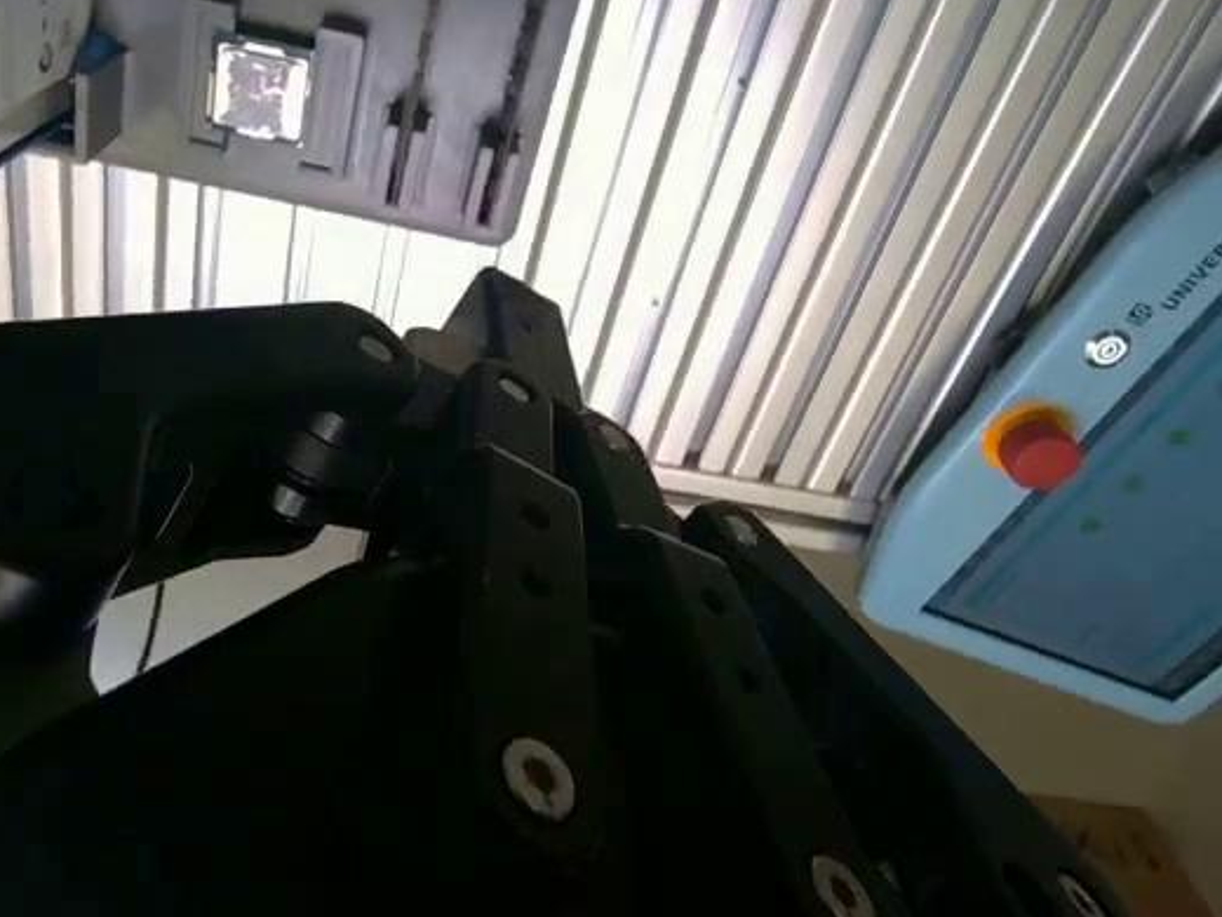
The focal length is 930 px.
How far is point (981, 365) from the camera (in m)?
0.420
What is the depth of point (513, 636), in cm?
7.5
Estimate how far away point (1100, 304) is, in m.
0.369
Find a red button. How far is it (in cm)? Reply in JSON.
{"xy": [1042, 454], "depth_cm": 38.2}
